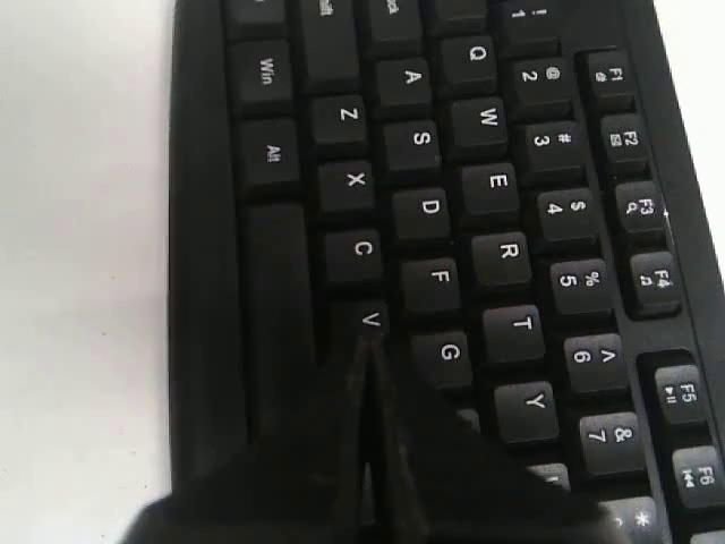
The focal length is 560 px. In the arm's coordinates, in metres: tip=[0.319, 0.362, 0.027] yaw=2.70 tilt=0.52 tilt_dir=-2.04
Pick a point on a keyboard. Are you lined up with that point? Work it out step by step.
Keyboard: pixel (454, 205)
Where the gripper would land: (365, 398)
Offset right in the image ≈ 0.023 m
Offset up in the image ≈ 0.050 m
Image right, in the arm's axes = (cos(yaw), sin(yaw)) = (cos(2.70), sin(2.70)) = (-0.904, 0.427)
Image up, in the arm's axes = (-sin(yaw), cos(yaw)) = (-0.427, -0.904)
Move = offset right · image right + offset up · image up = 0.023 · (-0.904, 0.427) + 0.050 · (-0.427, -0.904) = (-0.042, -0.035) m
Target = tip + move = (0.319, 0.362) + (-0.042, -0.035) = (0.277, 0.327) m
Distance to move = √((-0.042)² + (-0.035)²) = 0.055 m
Lined up (within 0.02 m)? 0.055 ≥ 0.02, so no
